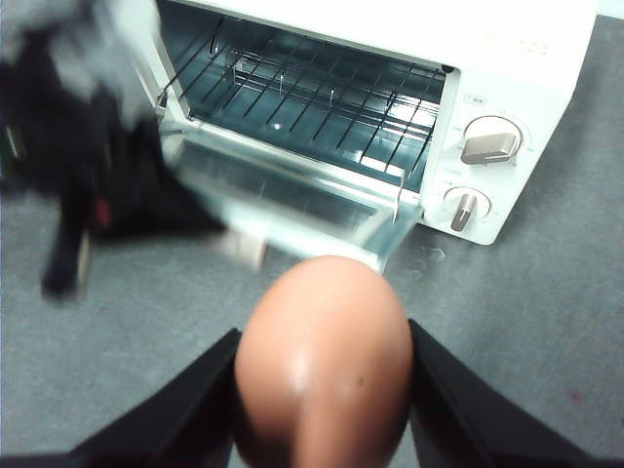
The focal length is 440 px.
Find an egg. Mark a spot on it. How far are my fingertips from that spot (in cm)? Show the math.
Where the fingertips would meet: pixel (323, 338), depth ~ 12.3 cm
Egg: pixel (324, 360), depth ~ 9.1 cm
Ahead = object depth - fingertip depth = 9.1 - 12.3 = -3.2 cm
Right of the fingertips ~ 0.0 cm
Down from the fingertips ~ -0.3 cm
Distance = sqrt(ahead**2 + right**2 + down**2) = sqrt((-3.2)**2 + 0.0**2 + (-0.3)**2) = 3.2 cm
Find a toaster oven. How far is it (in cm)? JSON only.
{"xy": [330, 126], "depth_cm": 48.9}
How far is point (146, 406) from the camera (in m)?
0.080
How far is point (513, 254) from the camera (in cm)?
41.9
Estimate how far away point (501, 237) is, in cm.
43.0
